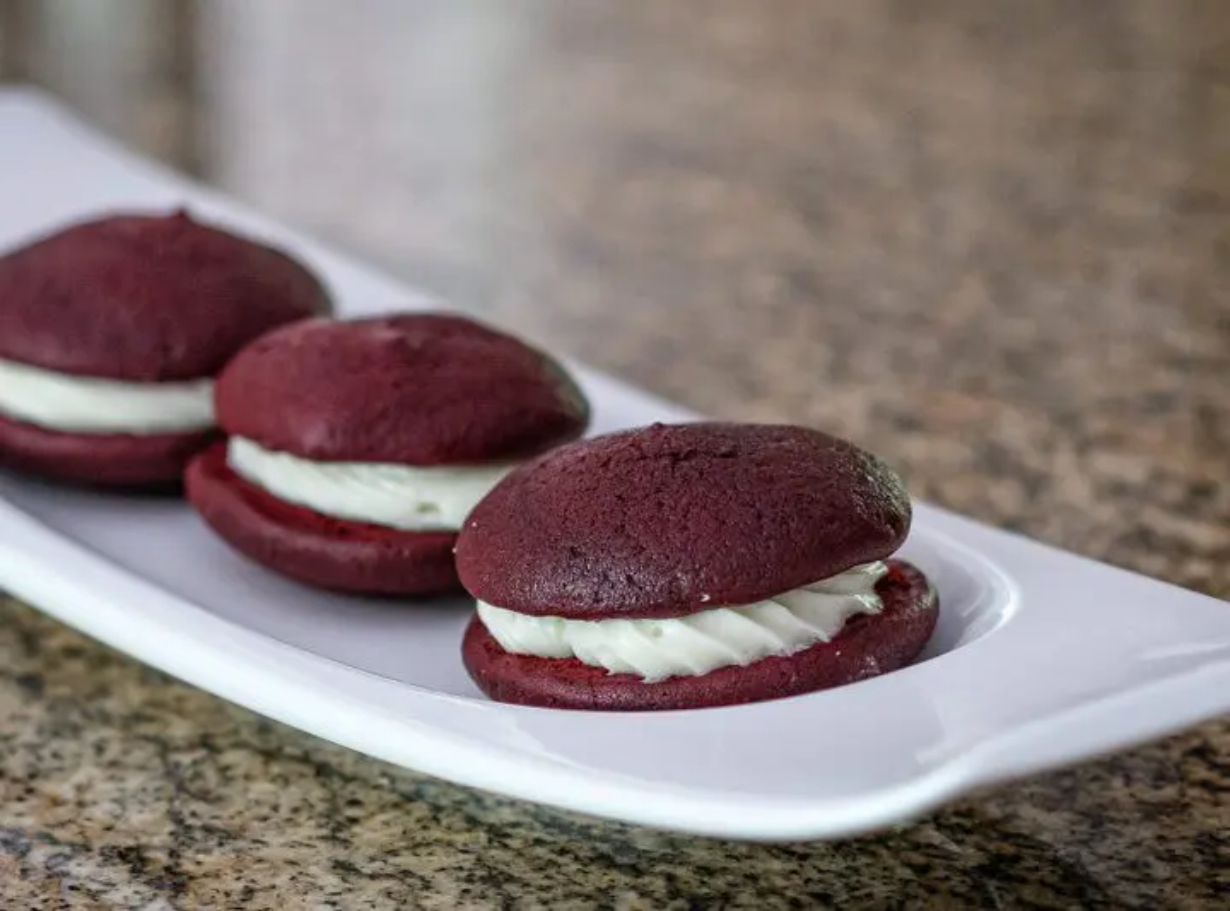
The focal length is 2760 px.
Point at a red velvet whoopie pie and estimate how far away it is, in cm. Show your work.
Location: (692, 570)
Edges: (467, 587), (918, 570)
Apparent span = √((918 − 467)² + (587 − 570)²) = 451 px
Actual span ≈ 7.2 cm
Distance = focal length × actual span ÷ apparent span = 2760 × 7.2 ÷ 451 = 44.1 cm
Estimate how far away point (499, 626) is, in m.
0.46
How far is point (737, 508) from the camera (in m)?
0.44
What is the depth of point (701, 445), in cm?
45.4
